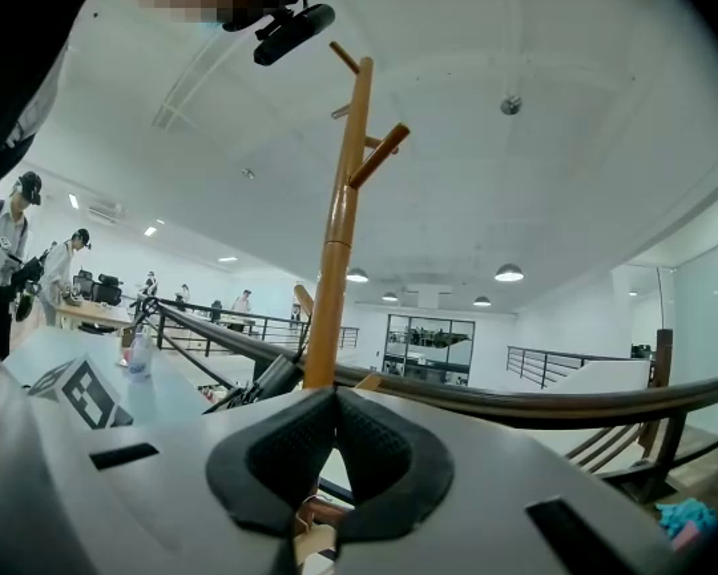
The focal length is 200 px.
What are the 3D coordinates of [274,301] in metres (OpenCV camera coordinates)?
(-2.458, 0.415, 5.532)

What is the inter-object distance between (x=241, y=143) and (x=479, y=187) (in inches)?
149.65

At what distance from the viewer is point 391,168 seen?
2846mm

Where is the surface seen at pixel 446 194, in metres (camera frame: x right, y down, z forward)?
(1.523, -1.578, 3.194)

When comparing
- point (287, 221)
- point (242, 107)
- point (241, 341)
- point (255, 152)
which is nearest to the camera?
point (241, 341)

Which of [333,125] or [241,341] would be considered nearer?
[241,341]

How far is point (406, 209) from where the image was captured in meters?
3.732

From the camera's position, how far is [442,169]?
270.0 centimetres

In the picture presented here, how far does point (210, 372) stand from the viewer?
78.7 cm

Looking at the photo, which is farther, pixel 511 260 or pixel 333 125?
pixel 511 260

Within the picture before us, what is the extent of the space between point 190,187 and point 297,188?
197.8 cm

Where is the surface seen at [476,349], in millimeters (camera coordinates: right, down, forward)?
(4091, 2117, 6399)

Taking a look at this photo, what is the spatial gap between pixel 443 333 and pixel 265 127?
292.57 inches

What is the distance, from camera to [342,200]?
22.0cm

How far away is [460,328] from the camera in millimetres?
6787

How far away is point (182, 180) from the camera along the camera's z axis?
246.3 centimetres

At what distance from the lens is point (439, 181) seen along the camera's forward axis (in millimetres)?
2945

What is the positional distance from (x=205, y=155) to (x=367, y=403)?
4031 mm

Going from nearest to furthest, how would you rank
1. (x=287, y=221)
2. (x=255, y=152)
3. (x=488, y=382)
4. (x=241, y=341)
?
(x=241, y=341) → (x=255, y=152) → (x=287, y=221) → (x=488, y=382)

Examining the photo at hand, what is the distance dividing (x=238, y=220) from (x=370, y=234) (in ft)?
9.831

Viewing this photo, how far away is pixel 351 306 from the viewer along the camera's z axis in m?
7.215

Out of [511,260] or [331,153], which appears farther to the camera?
[511,260]

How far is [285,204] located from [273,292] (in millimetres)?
2775
